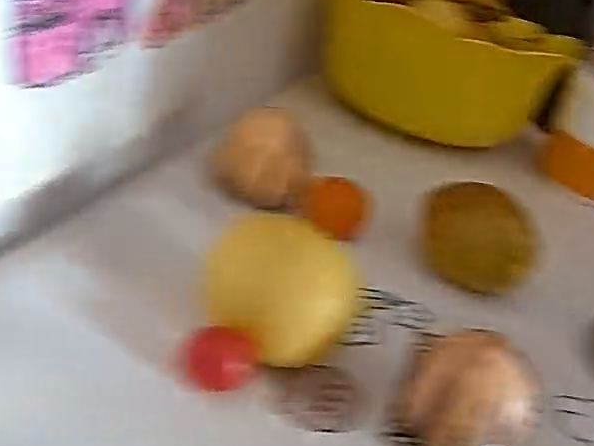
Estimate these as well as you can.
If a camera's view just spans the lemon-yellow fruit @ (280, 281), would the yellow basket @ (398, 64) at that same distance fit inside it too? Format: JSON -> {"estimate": "no"}
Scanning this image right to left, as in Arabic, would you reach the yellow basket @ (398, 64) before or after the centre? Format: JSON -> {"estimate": "before"}
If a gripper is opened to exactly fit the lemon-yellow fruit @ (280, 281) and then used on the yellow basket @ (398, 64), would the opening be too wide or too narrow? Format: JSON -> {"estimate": "too narrow"}
